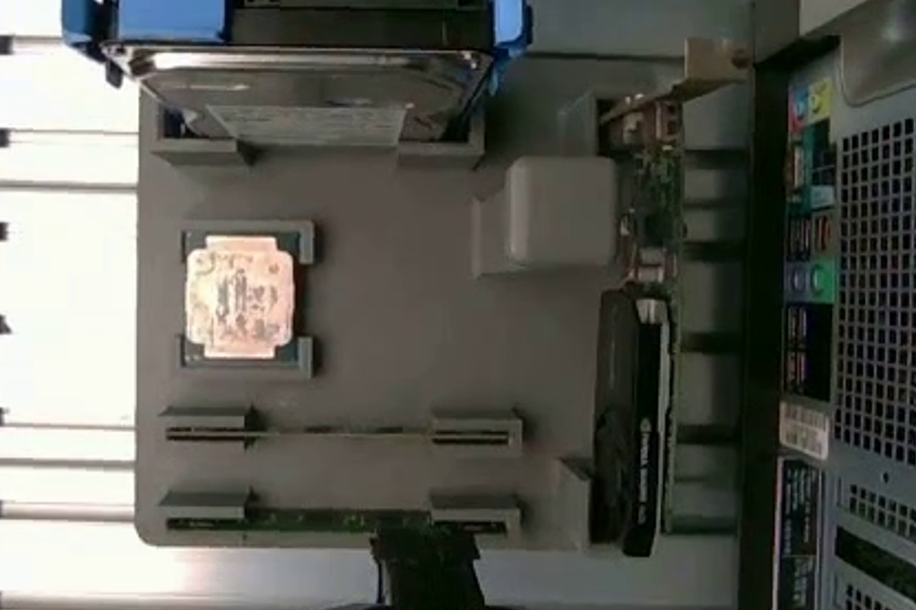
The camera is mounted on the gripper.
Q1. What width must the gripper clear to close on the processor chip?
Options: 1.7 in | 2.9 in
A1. 1.7 in

